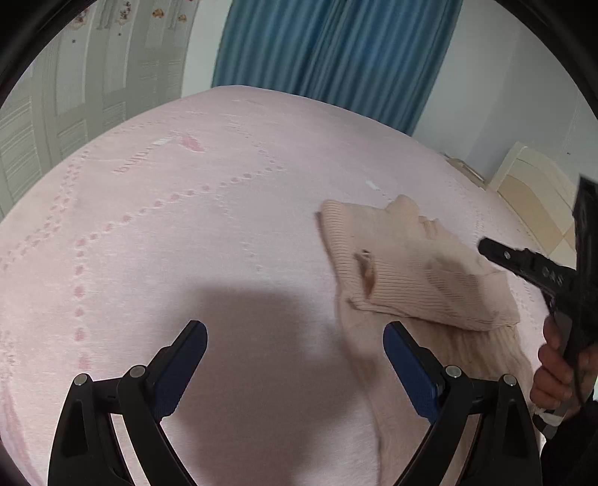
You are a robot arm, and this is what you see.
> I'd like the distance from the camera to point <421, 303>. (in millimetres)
201 millimetres
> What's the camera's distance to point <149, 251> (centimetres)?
18.3 centimetres
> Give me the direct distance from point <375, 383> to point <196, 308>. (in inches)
5.8 inches
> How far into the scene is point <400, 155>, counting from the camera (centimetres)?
68.5 centimetres
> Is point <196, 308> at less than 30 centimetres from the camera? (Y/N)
Y
